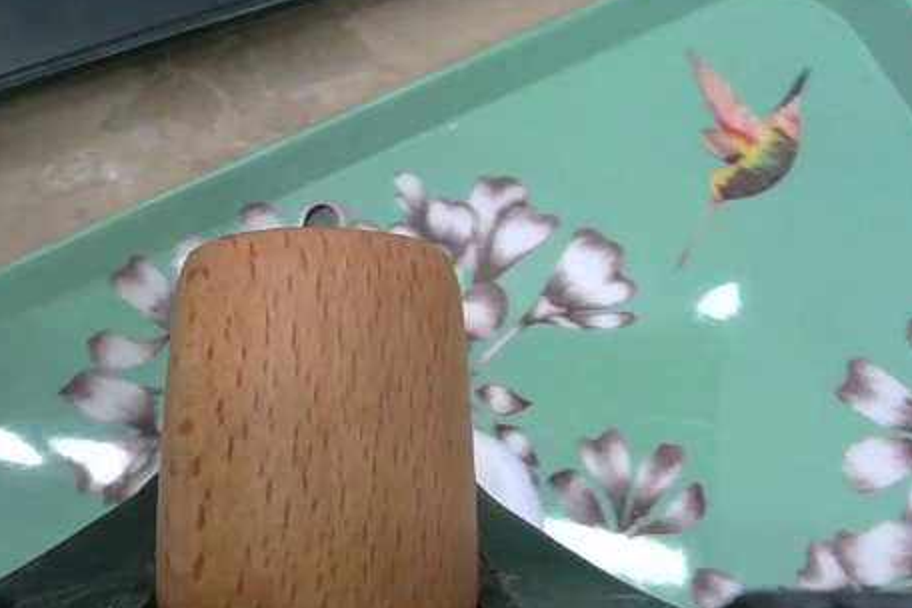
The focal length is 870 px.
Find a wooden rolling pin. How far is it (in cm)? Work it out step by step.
Location: (317, 527)
Endpoints: (161, 502), (475, 502)
Span in the image = 475 - 161 = 314 px
Actual span ≈ 3.3 cm
Depth = focal length · actual span / span in the image = 870 · 3.3 / 314 = 9.1 cm
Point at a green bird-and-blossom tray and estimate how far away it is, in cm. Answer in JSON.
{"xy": [817, 391], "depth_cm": 26.2}
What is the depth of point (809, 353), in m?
0.265
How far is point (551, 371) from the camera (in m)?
0.263
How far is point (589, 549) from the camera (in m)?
0.251
